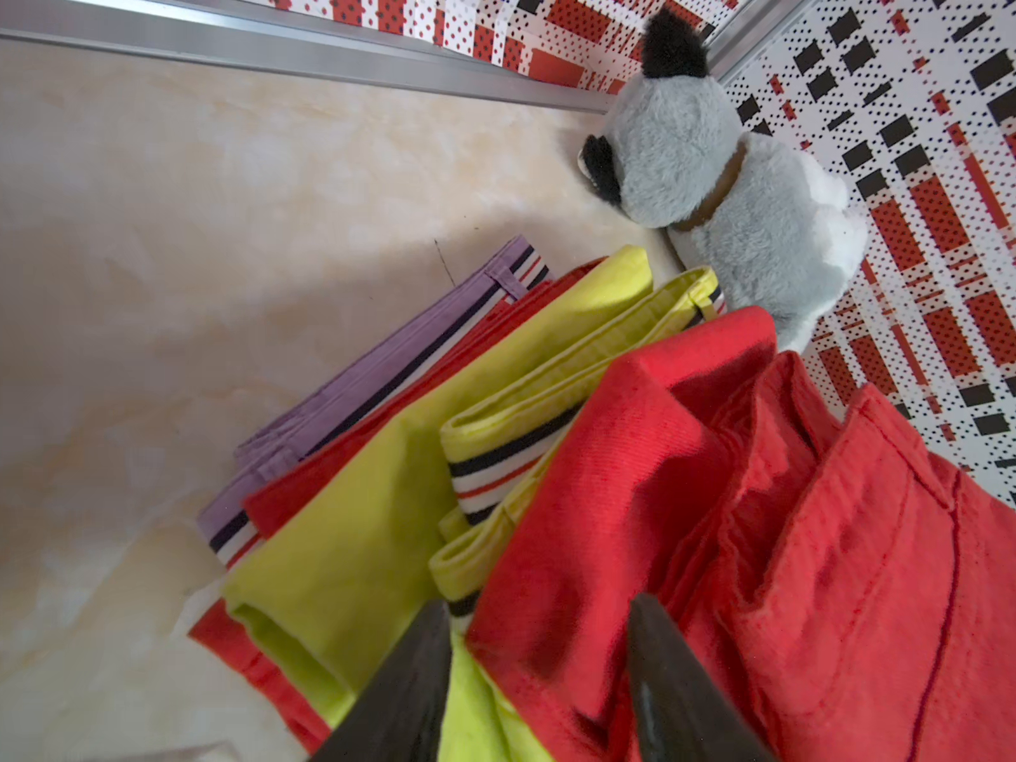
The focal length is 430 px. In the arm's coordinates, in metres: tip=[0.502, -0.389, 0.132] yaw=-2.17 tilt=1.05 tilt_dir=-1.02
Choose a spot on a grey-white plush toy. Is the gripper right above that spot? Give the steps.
Grey-white plush toy: pixel (744, 199)
Spot straight below the gripper: (515, 616)
Offset right in the image ≈ 0.211 m
Offset up in the image ≈ 0.262 m
Image right, in the arm's axes = (cos(yaw), sin(yaw)) = (cos(-2.17), sin(-2.17)) = (-0.564, -0.826)
Image up, in the arm's axes = (-sin(yaw), cos(yaw)) = (0.826, -0.564)
Move = offset right * image right + offset up * image up = 0.211 * (-0.564, -0.826) + 0.262 * (0.826, -0.564) = (0.097, -0.322) m
New position = tip + move = (0.502, -0.389) + (0.097, -0.322) = (0.599, -0.711) m
Length of the move = sqrt(0.097^2 + (-0.322)^2) = 0.336 m
Lined up (within 0.02 m)? 0.336 >= 0.02, so no
